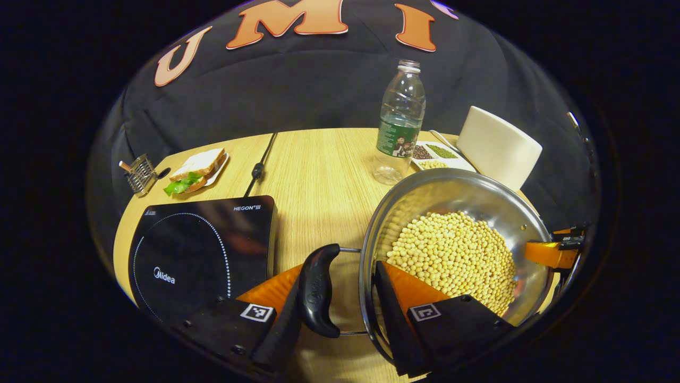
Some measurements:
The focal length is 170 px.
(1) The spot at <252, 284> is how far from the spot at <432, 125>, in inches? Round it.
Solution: It comes to 25 inches.
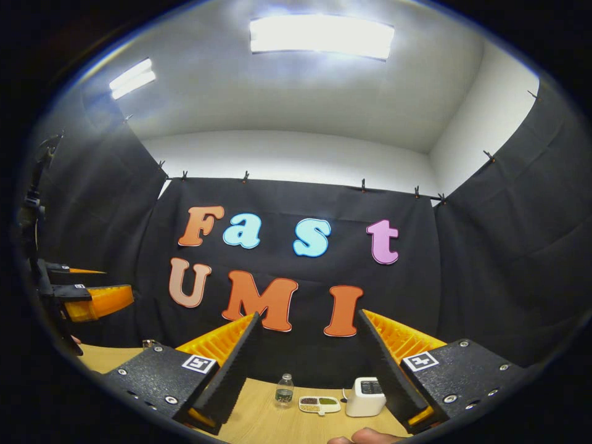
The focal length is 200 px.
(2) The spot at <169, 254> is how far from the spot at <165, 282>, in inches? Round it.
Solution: It comes to 6 inches.
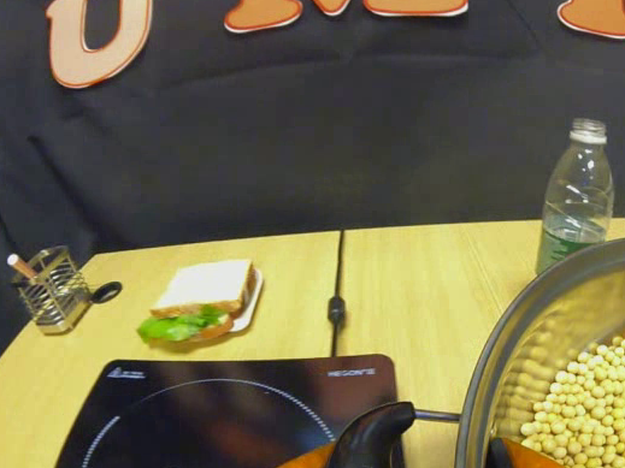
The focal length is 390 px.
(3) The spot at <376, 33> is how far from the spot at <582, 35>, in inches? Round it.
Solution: It comes to 12 inches.
